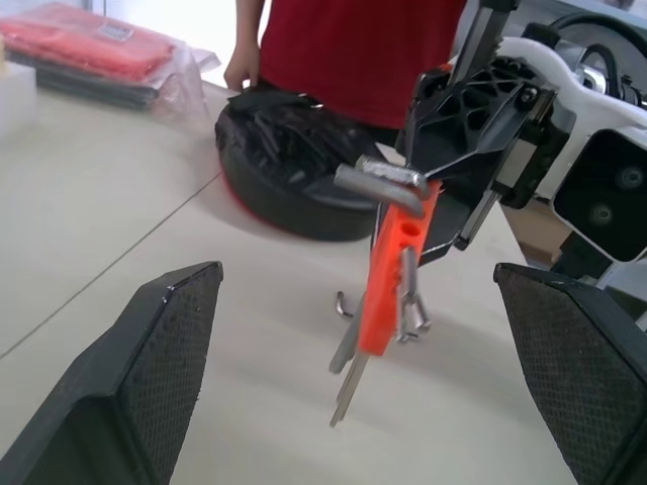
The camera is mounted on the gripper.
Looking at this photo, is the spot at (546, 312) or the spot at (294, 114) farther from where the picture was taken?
The spot at (294, 114) is farther.
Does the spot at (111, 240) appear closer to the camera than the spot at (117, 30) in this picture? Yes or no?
yes
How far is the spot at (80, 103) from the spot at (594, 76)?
Somewhere around 51.5cm.
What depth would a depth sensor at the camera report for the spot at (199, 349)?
Approximately 8.4cm.
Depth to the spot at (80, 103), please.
47.1cm or so.
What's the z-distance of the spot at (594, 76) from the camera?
I'd say 16.8cm.
